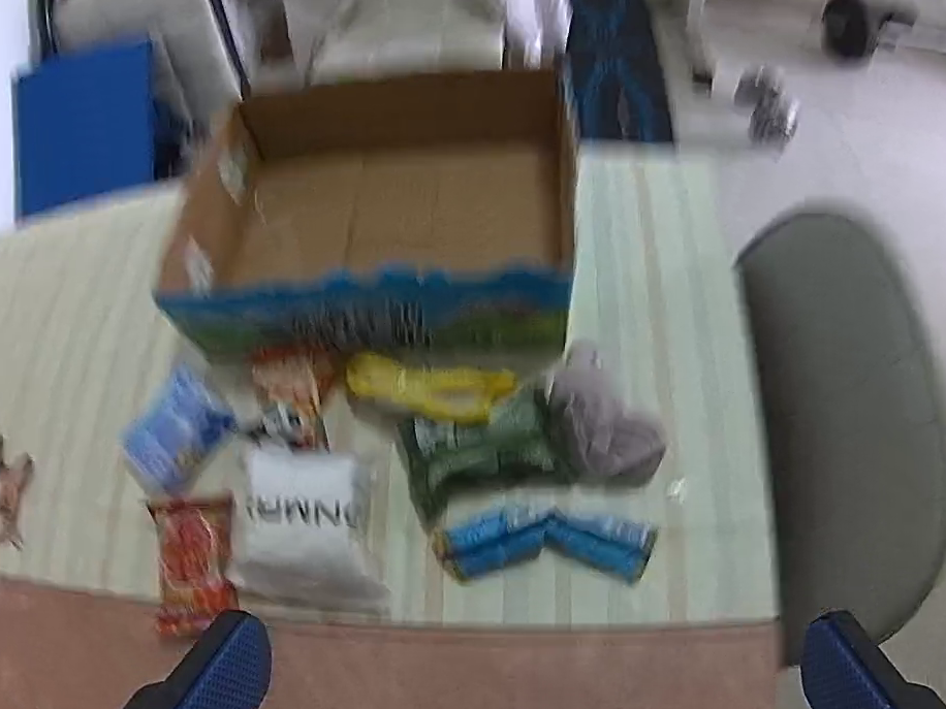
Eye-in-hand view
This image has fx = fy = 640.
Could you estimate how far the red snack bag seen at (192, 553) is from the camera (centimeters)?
50.7 centimeters
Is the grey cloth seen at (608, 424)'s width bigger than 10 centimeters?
no
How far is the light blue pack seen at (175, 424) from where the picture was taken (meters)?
0.521 meters
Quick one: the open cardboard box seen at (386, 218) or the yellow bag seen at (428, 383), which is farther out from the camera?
the open cardboard box
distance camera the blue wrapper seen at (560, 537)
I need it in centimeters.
50.1 centimeters
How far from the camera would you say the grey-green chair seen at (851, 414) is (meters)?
0.544 meters
